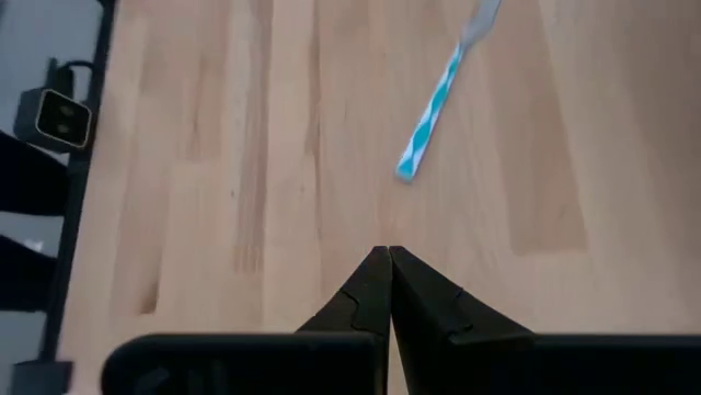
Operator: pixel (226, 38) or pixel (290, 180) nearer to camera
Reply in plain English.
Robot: When pixel (226, 38) and pixel (290, 180) are compared by distance to the camera, the closer is pixel (290, 180).
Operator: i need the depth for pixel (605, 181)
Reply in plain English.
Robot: From the viewpoint of this photo, pixel (605, 181) is 24.5 cm away.
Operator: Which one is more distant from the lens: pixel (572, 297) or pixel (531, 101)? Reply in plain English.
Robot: Comparing pixel (572, 297) with pixel (531, 101), the object at greater depth is pixel (531, 101).
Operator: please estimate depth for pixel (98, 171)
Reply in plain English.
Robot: The camera is separated from pixel (98, 171) by 33.6 cm.
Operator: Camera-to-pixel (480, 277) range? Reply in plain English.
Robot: Looking through the camera, pixel (480, 277) is about 24.6 cm away.
